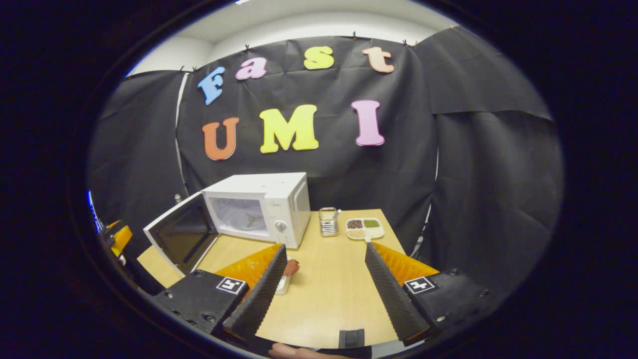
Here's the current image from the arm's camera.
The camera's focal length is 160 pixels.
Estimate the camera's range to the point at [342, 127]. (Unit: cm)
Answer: 88.9 centimetres
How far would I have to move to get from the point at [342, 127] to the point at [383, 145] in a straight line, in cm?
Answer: 27.8 centimetres
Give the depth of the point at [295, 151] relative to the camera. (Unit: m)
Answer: 0.948 metres
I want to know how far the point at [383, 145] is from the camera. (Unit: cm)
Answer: 90.5 centimetres
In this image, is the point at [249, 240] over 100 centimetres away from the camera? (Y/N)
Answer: N
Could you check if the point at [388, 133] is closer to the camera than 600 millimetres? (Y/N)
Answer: N
